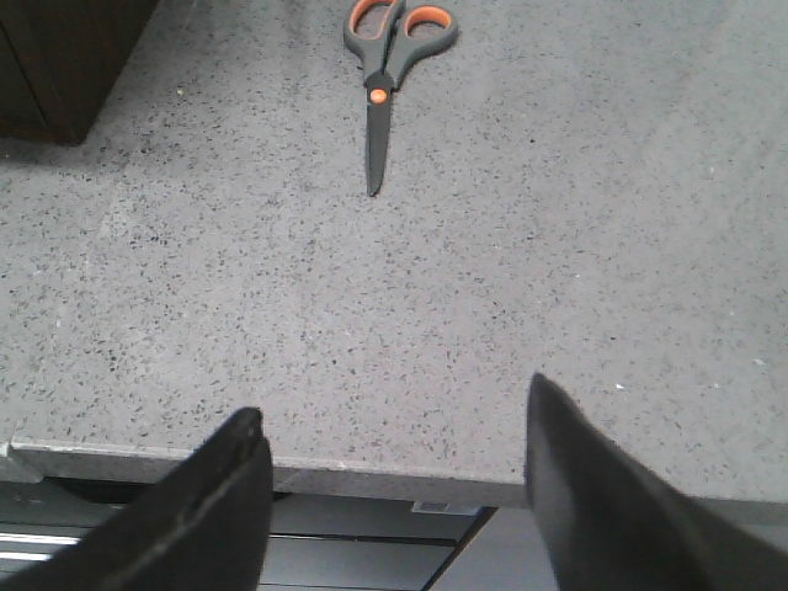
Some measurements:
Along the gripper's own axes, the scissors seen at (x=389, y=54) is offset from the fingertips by 6 millimeters left, 70 millimeters up and 348 millimeters forward.
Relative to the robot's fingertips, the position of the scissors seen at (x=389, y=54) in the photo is higher.
